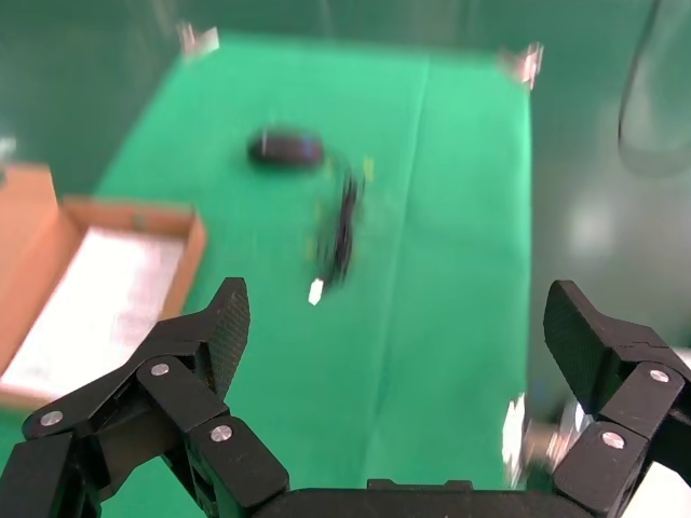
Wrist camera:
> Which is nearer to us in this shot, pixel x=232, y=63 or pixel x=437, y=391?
Pixel x=437, y=391.
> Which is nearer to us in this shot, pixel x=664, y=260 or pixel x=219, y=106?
Pixel x=664, y=260.
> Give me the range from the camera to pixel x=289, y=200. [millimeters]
614 mm.
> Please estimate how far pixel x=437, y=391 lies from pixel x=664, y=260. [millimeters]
331 mm.
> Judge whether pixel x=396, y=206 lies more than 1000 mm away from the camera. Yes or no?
No.
